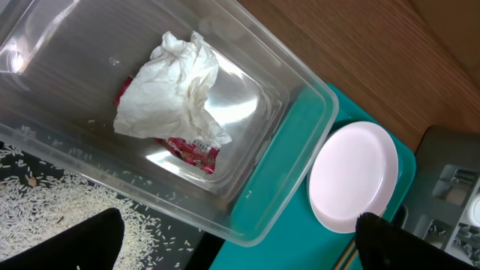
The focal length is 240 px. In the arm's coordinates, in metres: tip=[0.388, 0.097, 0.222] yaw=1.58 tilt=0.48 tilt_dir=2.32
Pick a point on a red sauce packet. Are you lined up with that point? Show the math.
Red sauce packet: pixel (196, 153)
Where the gripper would land: (180, 144)
Error right in the image ≈ 0.017 m
Error up in the image ≈ -0.011 m
Image right, in the arm's axes = (cos(yaw), sin(yaw)) = (cos(1.58), sin(1.58)) = (-0.009, 1.000)
Image up, in the arm's axes = (-sin(yaw), cos(yaw)) = (-1.000, -0.009)
Move = error right × image right + error up × image up = 0.017 × (-0.009, 1.000) + (-0.011) × (-1.000, -0.009) = (0.011, 0.017) m
Target = tip + move = (0.388, 0.097) + (0.011, 0.017) = (0.399, 0.114) m
Distance to move = √(0.011² + 0.017²) = 0.02025 m
Lined up (within 0.02 m)? 0.02025 ≥ 0.02, so no
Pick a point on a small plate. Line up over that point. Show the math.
Small plate: pixel (352, 176)
Where the gripper would land: (180, 144)
Error right in the image ≈ 0.291 m
Error up in the image ≈ -0.079 m
Image right, in the arm's axes = (cos(yaw), sin(yaw)) = (cos(1.58), sin(1.58)) = (-0.009, 1.000)
Image up, in the arm's axes = (-sin(yaw), cos(yaw)) = (-1.000, -0.009)
Move = error right × image right + error up × image up = 0.291 × (-0.009, 1.000) + (-0.079) × (-1.000, -0.009) = (0.076, 0.292) m
Target = tip + move = (0.388, 0.097) + (0.076, 0.292) = (0.464, 0.389) m
Distance to move = √(0.076² + 0.292²) = 0.302 m
Already lined up (within 0.02 m)? 0.302 ≥ 0.02, so no
